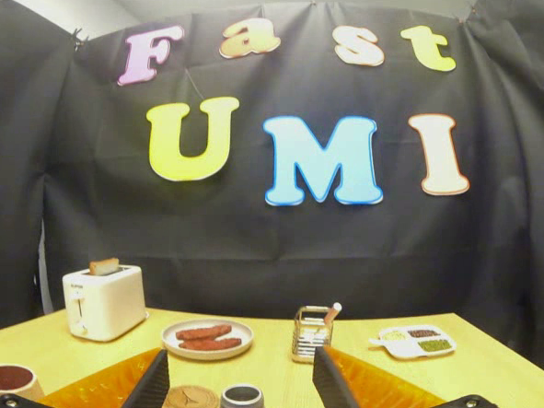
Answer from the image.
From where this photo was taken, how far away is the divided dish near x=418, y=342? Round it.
0.50 m
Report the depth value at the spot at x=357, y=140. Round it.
0.85 m
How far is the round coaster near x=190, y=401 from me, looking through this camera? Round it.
0.33 m
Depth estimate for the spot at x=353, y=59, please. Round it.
0.90 m
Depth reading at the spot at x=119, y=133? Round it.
0.99 m
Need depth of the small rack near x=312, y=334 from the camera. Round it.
0.50 m
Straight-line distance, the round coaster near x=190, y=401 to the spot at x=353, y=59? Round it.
1.14 m
